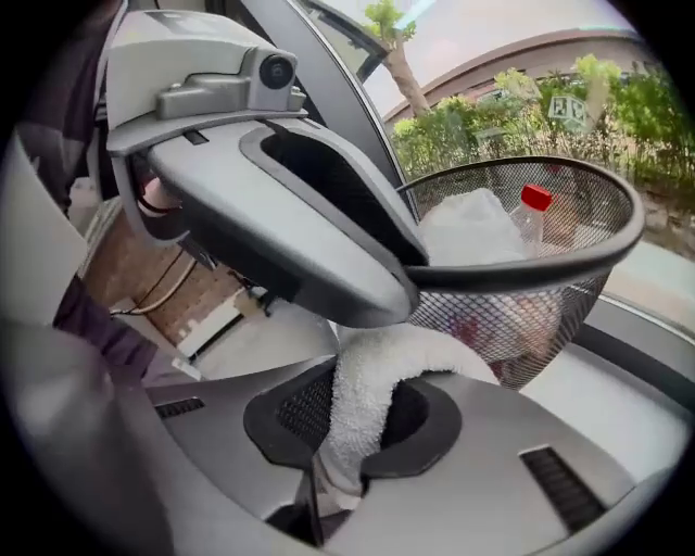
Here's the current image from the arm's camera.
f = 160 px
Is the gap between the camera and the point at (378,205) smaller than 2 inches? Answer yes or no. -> no
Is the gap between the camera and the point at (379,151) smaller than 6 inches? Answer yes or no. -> no
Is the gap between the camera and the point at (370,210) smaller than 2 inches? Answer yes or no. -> no
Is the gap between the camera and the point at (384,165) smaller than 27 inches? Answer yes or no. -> yes
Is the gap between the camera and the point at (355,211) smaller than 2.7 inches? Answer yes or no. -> no
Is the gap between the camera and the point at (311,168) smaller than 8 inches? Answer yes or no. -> yes
